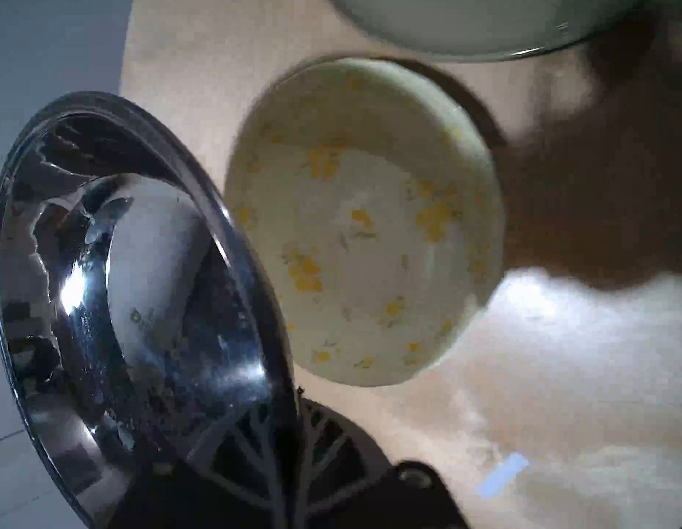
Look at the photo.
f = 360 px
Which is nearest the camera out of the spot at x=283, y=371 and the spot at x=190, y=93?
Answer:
the spot at x=283, y=371
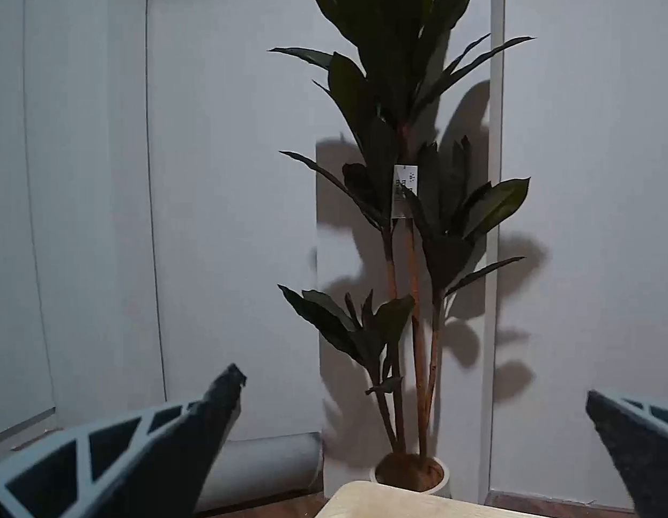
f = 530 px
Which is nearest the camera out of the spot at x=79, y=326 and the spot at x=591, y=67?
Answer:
the spot at x=591, y=67
